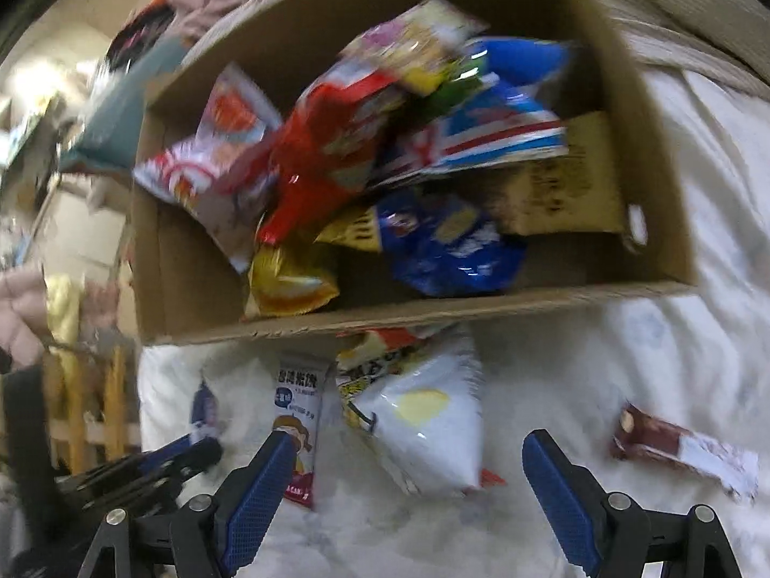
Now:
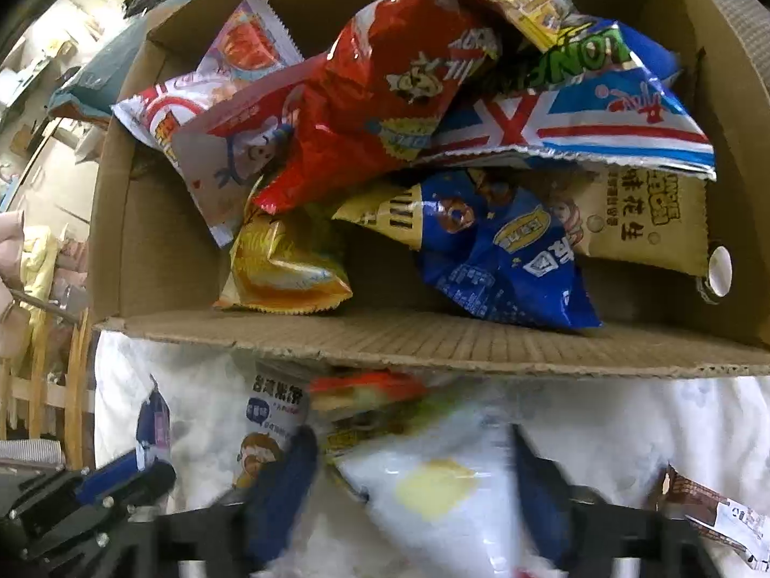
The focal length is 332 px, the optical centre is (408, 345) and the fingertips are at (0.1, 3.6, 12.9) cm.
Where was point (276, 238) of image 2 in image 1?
[280, 260]
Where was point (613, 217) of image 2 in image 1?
[538, 199]
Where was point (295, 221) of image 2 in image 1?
[292, 246]
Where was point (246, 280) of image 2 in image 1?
[262, 295]
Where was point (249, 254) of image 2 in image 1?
[262, 275]
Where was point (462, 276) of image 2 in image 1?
[416, 268]
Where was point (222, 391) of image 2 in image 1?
[254, 389]
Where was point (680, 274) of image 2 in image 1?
[606, 234]
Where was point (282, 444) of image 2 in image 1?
[305, 421]
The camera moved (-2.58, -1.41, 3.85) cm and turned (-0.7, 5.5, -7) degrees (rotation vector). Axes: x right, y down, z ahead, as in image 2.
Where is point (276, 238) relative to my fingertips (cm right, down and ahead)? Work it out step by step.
Same point in image 1: (280, 260)
Lens distortion: noticeable, but triangulation still works here
Without the rotation = (280, 260) rotated by (0.7, -5.5, 7) degrees = (254, 234)
Disparity in x = 254 - 276 = -22 px
Pixels from centre = 254 - 408 = -154 px
Depth = (focal length * move right - pixels from centre * move ahead) / disparity = (332 * (-2.58) - (-154) * 3.85) / (-22) = (-856.56 - (-592.9)) / (-22) = -263.66 / (-22) = 12.0 cm
Right of the camera: about -5.2 cm
Down from the camera: about -4.3 cm
From the fingertips = (right, down, depth) - fingertips = (-5.2, -4.3, 12.0) - (0.1, 3.6, 12.9) = (-5.3, -7.9, -0.9) cm
Between the fingers? no
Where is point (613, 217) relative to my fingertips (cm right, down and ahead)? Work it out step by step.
Same point in image 1: (538, 199)
Lens distortion: too large to triangulate
Estimated depth: about 11.1 cm
Right of the camera: about 8.5 cm
Down from the camera: about -5.3 cm
From the fingertips = (right, down, depth) - fingertips = (8.5, -5.3, 11.1) - (0.1, 3.6, 12.9) = (8.4, -8.9, -1.8) cm
Between the fingers? no
